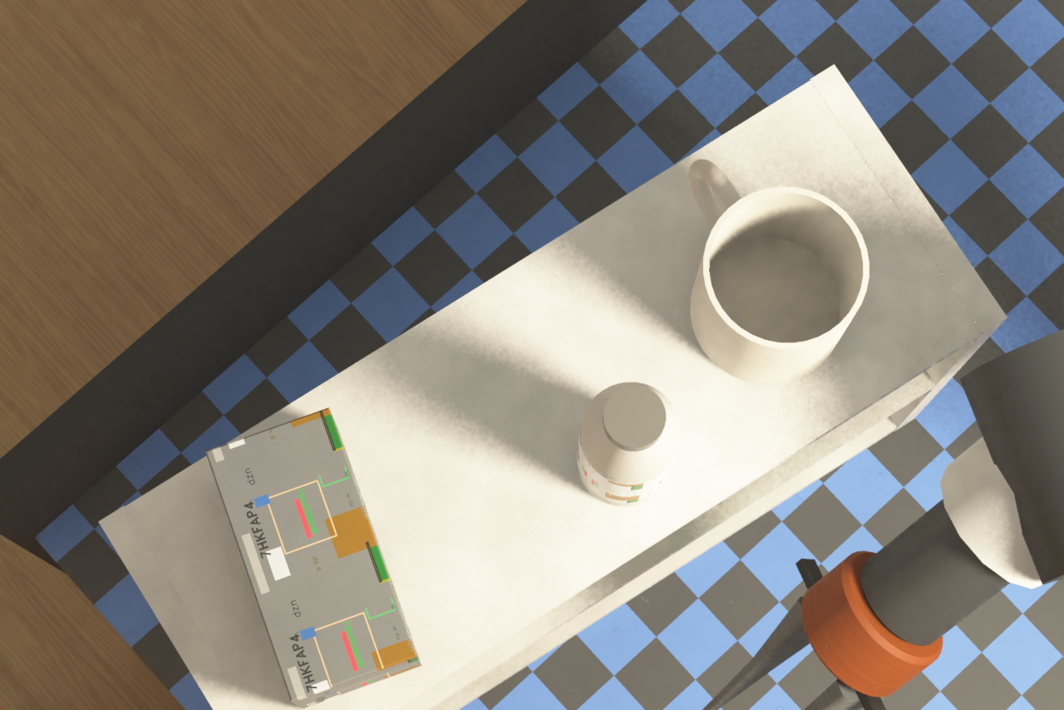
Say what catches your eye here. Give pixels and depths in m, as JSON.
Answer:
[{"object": "bottle", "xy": [628, 443], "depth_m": 1.239}, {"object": "mug", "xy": [773, 278], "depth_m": 1.398}]

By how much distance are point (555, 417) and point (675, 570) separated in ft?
1.142

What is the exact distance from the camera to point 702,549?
169.8 cm

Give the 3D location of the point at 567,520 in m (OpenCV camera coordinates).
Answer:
(0.019, 0.088, 1.377)

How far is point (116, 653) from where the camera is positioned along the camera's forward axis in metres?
2.372

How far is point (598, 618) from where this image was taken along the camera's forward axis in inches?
66.52

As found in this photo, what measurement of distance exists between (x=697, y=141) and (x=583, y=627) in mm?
340

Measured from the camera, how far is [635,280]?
1402mm

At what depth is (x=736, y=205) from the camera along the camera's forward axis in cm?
130.5

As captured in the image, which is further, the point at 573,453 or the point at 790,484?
the point at 790,484

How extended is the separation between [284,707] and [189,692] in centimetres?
35.1

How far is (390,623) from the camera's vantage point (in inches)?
51.01

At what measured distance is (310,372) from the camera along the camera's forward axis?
1735 millimetres

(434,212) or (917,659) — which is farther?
(434,212)

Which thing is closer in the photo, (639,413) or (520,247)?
(639,413)

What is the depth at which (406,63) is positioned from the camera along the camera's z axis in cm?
247.6

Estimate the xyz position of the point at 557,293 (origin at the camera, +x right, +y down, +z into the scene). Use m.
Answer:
(0.014, -0.033, 1.400)

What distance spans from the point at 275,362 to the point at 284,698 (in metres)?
0.417
